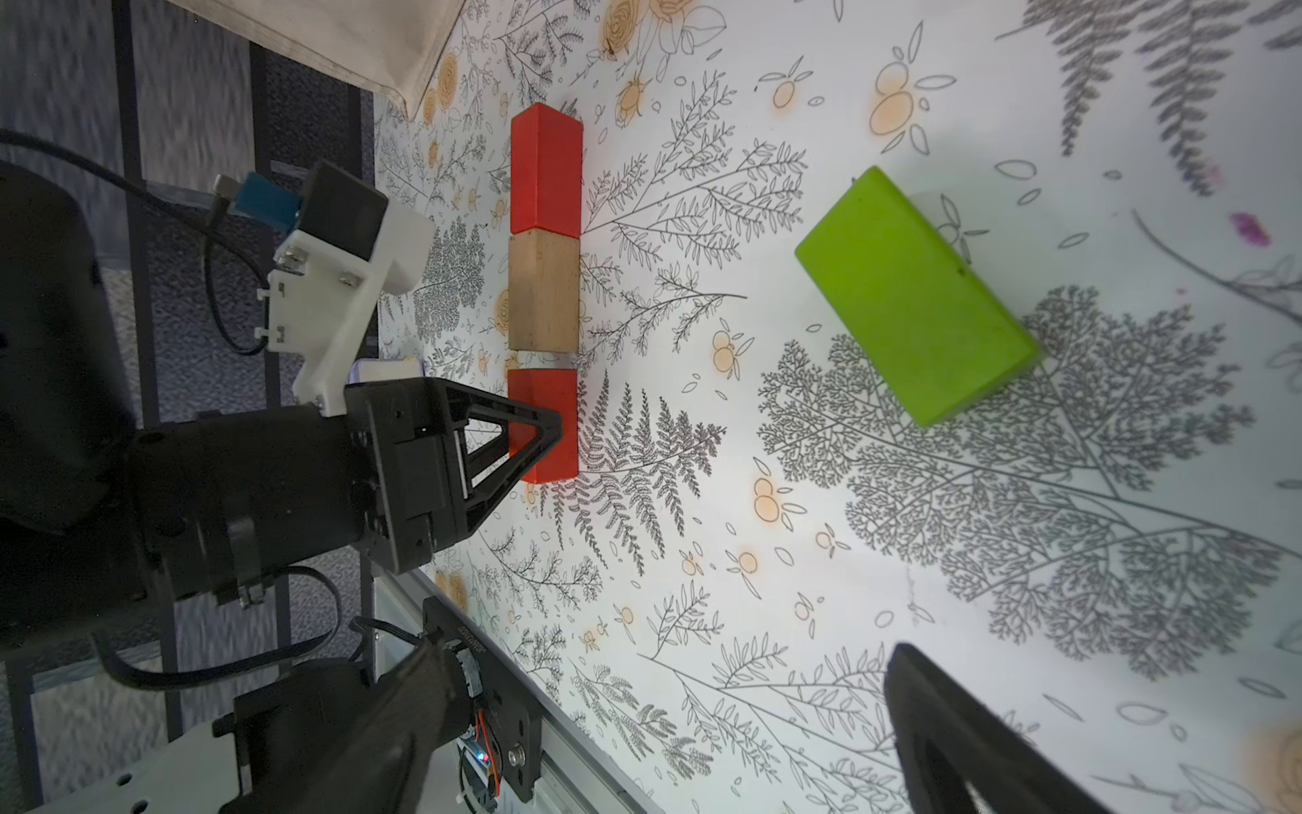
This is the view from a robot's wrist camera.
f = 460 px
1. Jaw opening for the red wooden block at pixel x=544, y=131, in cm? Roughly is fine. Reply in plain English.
roughly 4 centimeters
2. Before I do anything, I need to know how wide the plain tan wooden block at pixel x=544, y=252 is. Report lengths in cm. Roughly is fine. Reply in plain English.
4 centimeters wide.
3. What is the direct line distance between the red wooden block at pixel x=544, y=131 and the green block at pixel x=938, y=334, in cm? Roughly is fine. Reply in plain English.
Approximately 22 centimeters.
